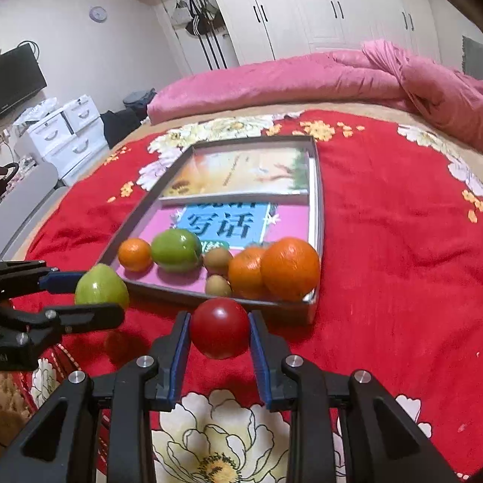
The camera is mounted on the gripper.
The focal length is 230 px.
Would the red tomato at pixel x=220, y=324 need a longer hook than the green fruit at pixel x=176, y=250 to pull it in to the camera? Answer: no
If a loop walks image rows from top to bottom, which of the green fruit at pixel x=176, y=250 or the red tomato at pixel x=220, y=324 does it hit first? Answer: the green fruit
